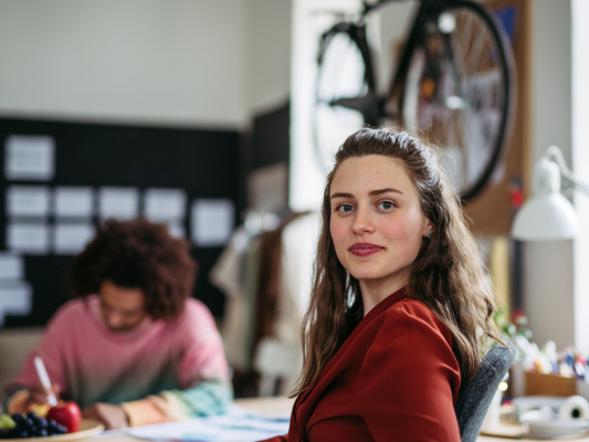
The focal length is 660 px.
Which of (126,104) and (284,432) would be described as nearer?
(284,432)

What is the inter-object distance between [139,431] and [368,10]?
84.1 inches

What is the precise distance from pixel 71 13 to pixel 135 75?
62cm

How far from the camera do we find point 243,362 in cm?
391

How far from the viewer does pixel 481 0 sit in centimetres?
262

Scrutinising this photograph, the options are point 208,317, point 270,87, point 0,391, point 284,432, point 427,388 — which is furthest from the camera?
point 270,87

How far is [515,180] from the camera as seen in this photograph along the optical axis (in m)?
2.36

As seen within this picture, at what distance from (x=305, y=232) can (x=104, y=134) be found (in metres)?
2.02

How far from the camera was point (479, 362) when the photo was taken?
1154 millimetres

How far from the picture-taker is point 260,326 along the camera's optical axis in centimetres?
384

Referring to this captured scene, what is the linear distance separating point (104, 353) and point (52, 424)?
0.70 metres

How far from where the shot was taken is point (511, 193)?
2.37 meters

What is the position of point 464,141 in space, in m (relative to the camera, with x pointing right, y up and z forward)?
(0.68, 0.32, 2.64)

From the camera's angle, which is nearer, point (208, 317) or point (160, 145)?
point (208, 317)

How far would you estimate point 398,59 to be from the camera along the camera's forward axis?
3056 millimetres

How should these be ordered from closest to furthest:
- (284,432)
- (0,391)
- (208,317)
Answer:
1. (284,432)
2. (208,317)
3. (0,391)

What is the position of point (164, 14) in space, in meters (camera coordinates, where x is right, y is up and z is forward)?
(-1.00, 1.59, 5.11)

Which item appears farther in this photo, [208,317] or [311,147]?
[311,147]

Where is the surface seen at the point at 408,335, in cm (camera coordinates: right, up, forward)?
(18, -18, 104)

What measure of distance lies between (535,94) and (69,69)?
3.66 metres

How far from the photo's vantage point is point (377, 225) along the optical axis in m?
1.21

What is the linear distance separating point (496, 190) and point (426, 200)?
1296mm

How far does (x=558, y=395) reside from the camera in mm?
1949
